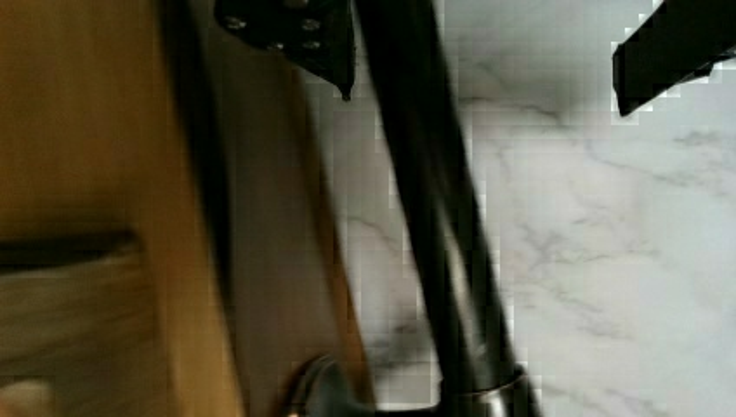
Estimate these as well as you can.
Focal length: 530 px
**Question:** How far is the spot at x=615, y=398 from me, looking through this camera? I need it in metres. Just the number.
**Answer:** 0.219

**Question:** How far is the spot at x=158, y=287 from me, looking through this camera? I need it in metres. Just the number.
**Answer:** 0.105

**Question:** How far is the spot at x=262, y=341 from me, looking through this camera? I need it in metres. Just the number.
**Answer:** 0.129

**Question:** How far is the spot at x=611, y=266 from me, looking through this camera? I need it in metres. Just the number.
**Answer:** 0.218

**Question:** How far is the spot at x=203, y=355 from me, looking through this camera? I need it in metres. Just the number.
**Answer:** 0.105

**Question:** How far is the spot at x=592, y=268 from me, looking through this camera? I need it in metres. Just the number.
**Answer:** 0.219

